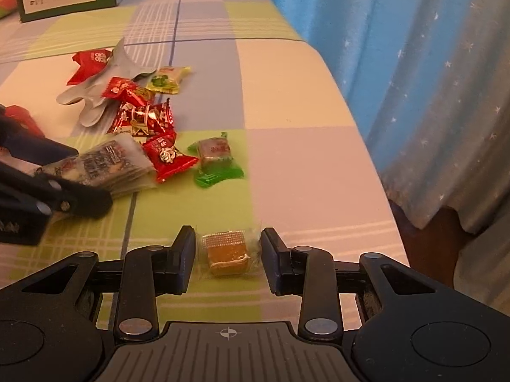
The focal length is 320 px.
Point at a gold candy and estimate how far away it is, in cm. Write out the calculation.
Location: (226, 253)
Opposite edges: (207, 258), (247, 249)
Apparent span = sqrt((247 - 207)**2 + (258 - 249)**2) = 41 px
Actual span ~ 2.2 cm
Distance = focal length * actual span / apparent span = 320 * 2.2 / 41 = 17.2 cm
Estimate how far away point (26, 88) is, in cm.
30.5
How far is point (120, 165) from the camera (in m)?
0.195
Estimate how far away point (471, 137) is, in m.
0.751
